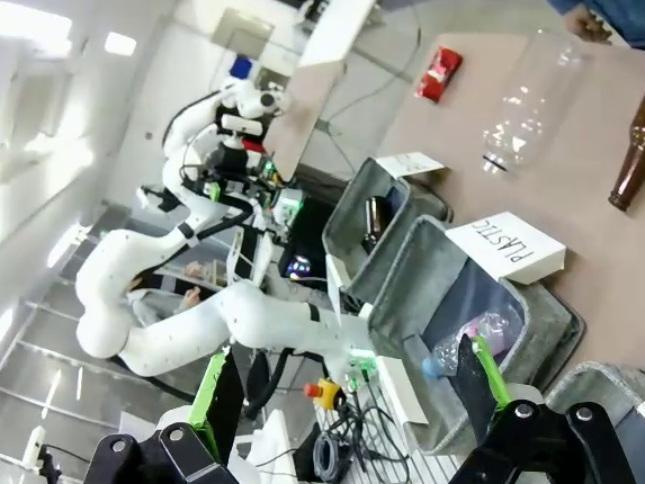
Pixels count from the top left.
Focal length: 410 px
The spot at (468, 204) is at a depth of 25.4 inches.
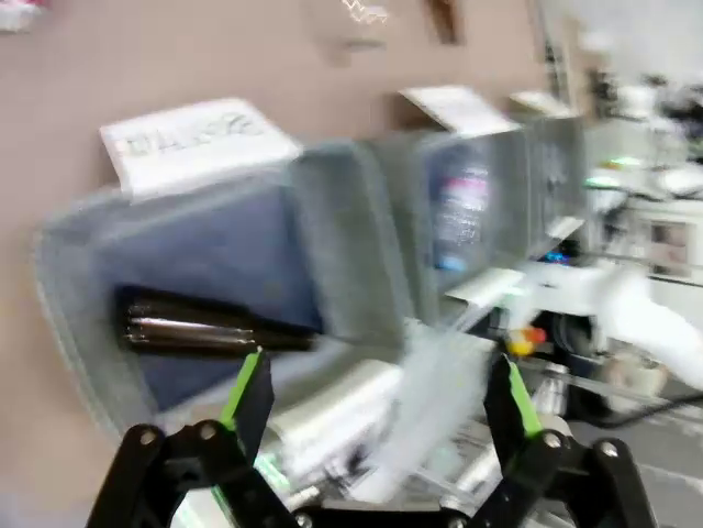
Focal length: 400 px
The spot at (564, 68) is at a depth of 57.9 inches.
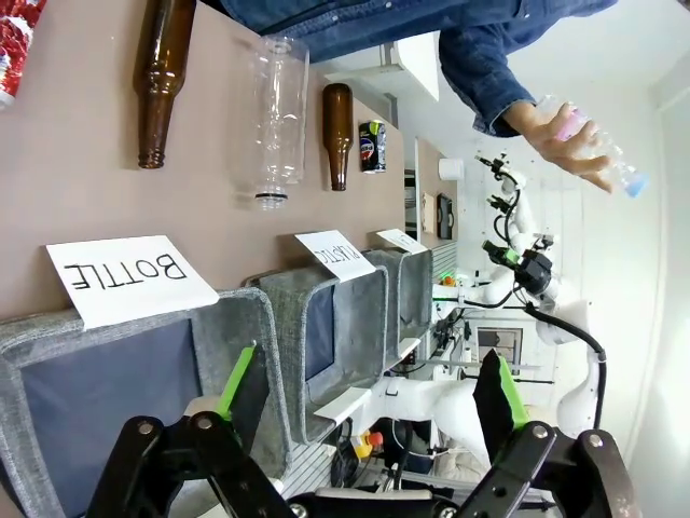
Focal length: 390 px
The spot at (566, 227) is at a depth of 127.5 inches.
